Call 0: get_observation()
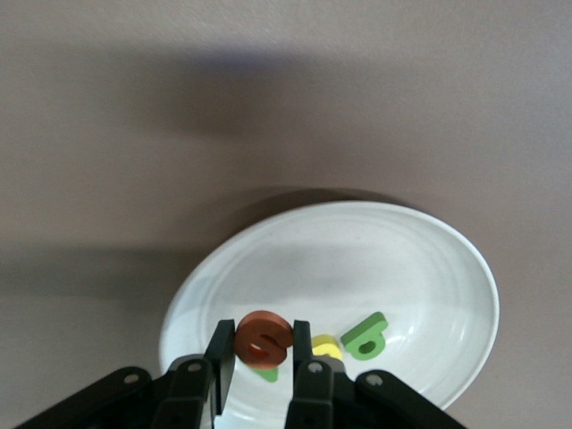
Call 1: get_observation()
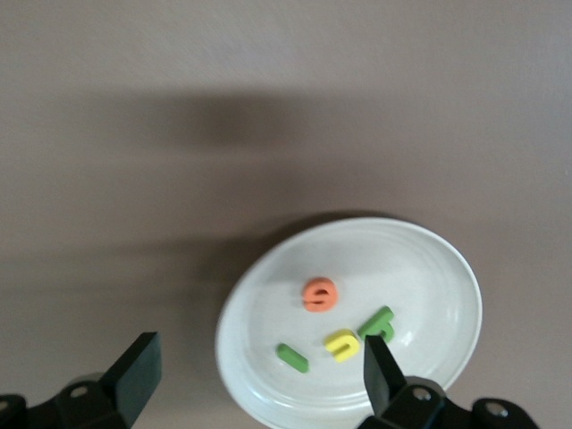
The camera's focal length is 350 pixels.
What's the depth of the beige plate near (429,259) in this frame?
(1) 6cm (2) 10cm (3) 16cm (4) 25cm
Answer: 4
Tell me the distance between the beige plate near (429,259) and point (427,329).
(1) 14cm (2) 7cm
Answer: 2
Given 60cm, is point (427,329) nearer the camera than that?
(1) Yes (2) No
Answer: 1
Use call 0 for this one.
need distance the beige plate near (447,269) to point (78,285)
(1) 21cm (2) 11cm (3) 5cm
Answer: 1
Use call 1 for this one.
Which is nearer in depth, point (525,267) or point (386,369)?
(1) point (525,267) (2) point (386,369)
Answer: 2
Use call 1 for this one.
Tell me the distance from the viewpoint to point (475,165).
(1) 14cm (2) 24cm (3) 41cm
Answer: 2
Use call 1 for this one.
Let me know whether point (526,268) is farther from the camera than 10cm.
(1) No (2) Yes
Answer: 2
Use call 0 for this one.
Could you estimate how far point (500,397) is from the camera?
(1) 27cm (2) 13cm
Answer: 1
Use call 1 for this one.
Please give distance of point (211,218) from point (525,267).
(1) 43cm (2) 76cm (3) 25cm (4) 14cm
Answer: 3
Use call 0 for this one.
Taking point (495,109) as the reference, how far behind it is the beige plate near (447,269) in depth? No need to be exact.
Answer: 3cm
